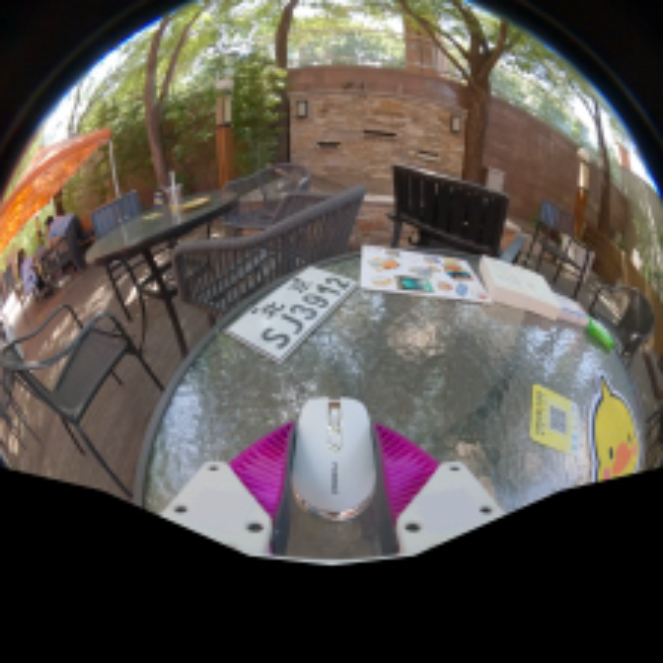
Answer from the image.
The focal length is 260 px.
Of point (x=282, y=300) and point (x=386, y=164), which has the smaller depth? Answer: Point (x=282, y=300).
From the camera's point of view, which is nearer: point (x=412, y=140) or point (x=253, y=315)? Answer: Point (x=253, y=315).
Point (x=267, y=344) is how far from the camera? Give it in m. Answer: 0.27 m.
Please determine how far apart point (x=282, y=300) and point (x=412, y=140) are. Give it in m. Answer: 3.90 m.
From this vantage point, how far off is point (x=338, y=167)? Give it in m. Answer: 3.30 m.
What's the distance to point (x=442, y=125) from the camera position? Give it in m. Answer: 2.58 m.
